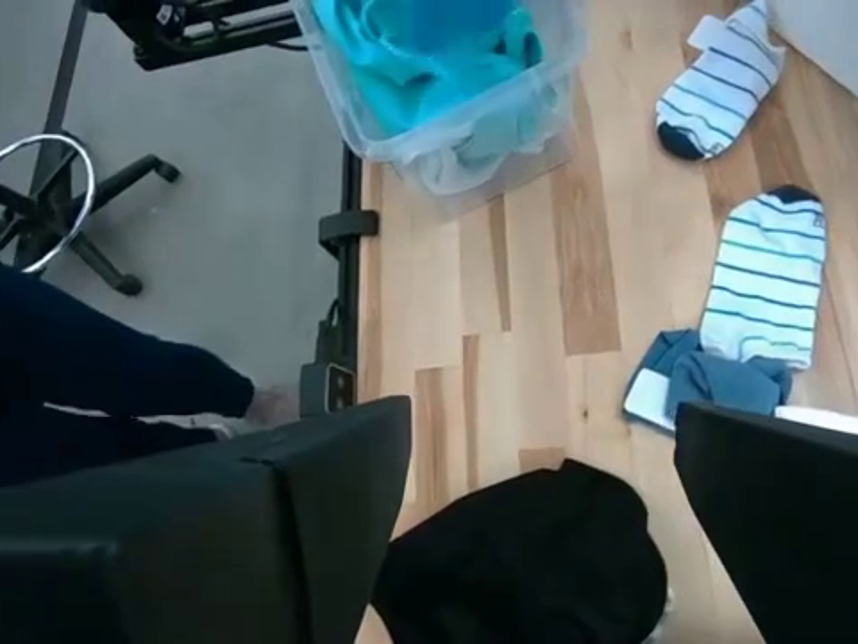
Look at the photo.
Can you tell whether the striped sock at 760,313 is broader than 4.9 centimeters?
Yes

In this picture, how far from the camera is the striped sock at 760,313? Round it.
45 centimeters

